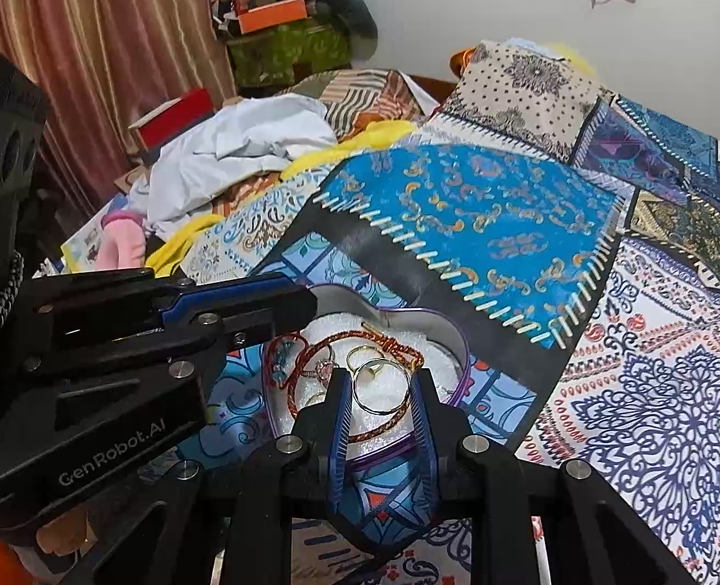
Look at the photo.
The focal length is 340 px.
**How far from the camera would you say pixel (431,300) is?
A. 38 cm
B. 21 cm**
B. 21 cm

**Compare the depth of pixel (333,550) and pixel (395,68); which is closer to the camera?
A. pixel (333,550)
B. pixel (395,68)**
A. pixel (333,550)

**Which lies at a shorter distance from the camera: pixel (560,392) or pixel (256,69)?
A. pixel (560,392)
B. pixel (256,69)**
A. pixel (560,392)

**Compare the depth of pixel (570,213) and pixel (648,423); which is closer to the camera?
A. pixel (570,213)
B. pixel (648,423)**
B. pixel (648,423)

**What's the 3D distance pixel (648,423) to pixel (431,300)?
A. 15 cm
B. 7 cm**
A. 15 cm

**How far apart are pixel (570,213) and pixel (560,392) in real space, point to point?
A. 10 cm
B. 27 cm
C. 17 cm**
C. 17 cm

